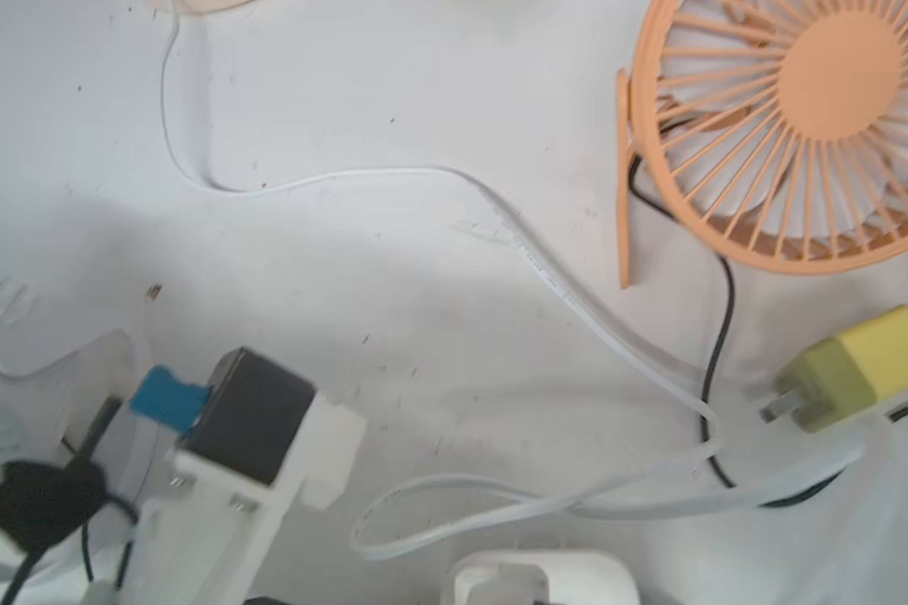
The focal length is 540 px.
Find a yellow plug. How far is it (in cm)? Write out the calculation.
Location: (891, 351)
Opposite edges: (833, 336), (867, 406)
Size in pixels = sqrt((867 - 833)^2 + (406 - 336)^2) = 78 px
Actual size ≈ 2.7 cm
Distance from the camera = focal length * actual size / size in pixels = 540 * 2.7 / 78 = 18.7 cm
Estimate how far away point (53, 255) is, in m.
0.331
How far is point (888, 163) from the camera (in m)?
0.194
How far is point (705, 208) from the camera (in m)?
0.199
